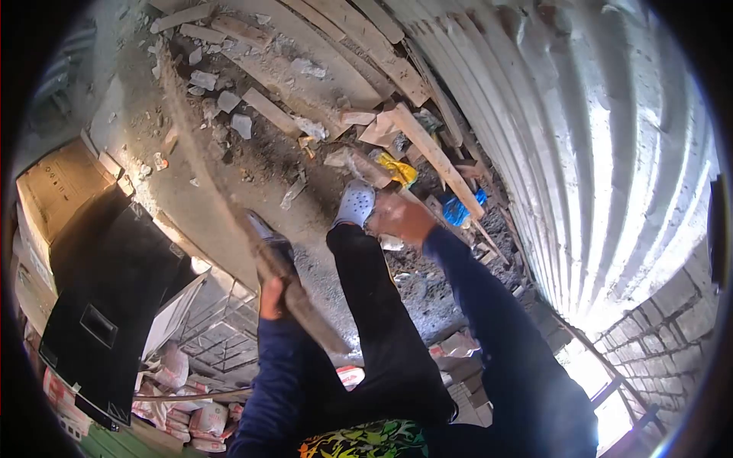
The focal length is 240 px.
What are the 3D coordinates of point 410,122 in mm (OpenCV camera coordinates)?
(129, -342, 653)

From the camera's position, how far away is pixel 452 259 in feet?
1.319

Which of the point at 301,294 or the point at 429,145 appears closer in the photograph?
the point at 301,294

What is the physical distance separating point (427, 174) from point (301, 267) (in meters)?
0.671

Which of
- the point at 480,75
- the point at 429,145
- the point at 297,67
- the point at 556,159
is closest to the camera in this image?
the point at 556,159

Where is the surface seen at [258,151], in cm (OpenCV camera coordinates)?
(-37.4, -28.5, 70.9)

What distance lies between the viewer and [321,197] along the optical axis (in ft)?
2.850

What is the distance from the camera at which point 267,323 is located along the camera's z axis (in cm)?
38.2

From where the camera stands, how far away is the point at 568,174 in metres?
0.286

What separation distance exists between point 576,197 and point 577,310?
1.141 metres

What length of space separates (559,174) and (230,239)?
110.1 cm

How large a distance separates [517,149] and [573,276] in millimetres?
548

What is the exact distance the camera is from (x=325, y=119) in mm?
680

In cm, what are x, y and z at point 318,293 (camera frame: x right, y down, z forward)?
(-24.8, 29.5, 112.9)

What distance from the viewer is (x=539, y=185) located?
1.599 ft

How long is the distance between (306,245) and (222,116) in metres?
0.613

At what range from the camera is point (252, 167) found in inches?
28.80

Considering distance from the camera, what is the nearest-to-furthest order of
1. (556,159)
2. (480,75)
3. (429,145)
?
(556,159), (480,75), (429,145)

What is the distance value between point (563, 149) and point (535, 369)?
13.72 inches

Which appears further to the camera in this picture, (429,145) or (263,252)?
(429,145)

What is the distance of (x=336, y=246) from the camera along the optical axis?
2.426 feet

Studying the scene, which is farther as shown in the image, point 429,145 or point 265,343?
point 429,145

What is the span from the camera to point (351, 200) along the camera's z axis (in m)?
0.823
